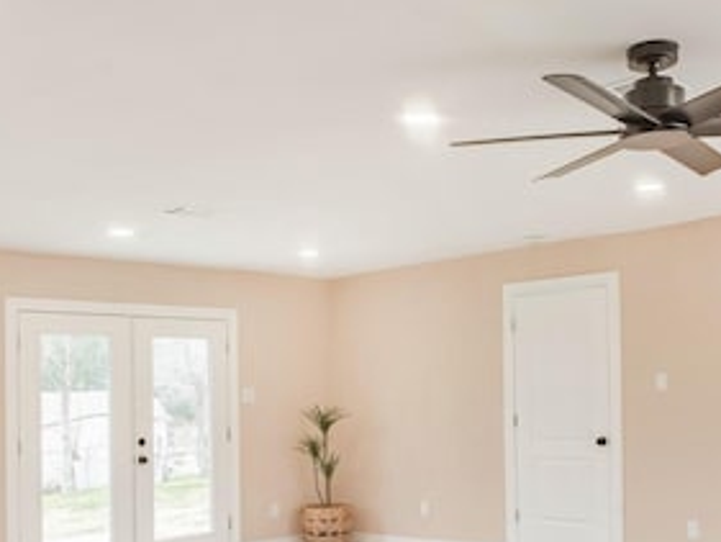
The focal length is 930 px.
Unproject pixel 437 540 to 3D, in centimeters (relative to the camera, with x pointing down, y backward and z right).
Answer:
(231, -779, 66)

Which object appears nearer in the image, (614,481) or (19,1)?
(19,1)

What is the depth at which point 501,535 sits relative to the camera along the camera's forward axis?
7.36m

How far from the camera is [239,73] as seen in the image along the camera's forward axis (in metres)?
3.42

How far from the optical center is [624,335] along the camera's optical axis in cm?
675

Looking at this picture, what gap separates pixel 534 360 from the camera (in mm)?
7283

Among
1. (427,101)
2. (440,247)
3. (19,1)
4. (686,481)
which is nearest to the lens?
(19,1)

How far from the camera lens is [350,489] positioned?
848 centimetres

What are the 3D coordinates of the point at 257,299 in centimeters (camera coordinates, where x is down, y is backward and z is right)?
(27, -836, -91)

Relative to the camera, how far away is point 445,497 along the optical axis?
7.78 metres

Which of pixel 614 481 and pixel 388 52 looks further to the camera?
pixel 614 481

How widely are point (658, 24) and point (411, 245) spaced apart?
14.0 ft

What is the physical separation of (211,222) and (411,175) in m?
1.66

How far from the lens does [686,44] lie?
10.5ft

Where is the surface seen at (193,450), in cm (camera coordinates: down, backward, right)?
(151, -776, -139)

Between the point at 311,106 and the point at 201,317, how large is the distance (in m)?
4.39

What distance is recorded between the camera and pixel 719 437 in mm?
6152

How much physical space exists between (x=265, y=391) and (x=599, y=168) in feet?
14.1

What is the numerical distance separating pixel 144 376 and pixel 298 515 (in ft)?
6.57

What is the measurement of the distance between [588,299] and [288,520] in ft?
11.1

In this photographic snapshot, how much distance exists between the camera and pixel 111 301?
7.39m

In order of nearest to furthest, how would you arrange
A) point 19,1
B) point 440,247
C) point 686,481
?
point 19,1, point 686,481, point 440,247

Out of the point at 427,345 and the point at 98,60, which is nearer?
the point at 98,60
